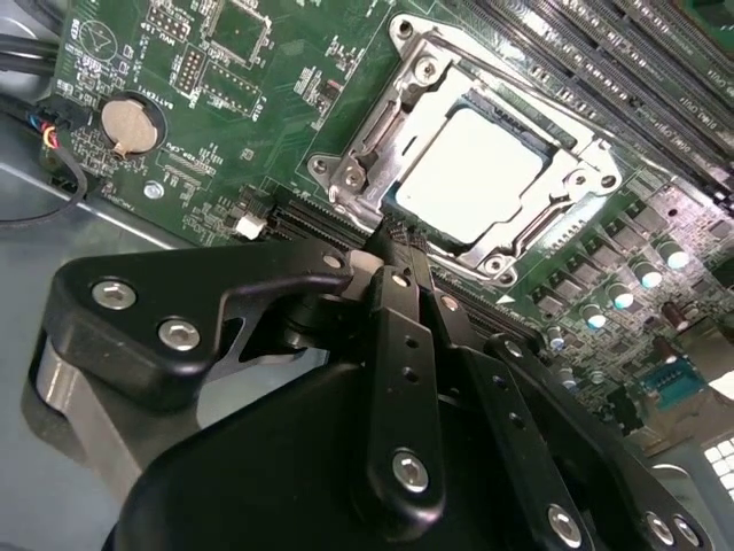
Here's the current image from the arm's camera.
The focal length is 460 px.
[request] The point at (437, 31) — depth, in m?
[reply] Approx. 0.142 meters.
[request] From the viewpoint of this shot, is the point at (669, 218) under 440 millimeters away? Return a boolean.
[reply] True
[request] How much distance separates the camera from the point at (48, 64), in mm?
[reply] Approx. 166 millimeters.
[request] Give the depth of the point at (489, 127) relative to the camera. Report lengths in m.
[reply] Approx. 0.153 meters.
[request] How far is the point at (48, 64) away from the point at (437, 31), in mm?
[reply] Approx. 142 millimeters.
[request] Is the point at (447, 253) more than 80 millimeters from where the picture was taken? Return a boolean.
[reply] True
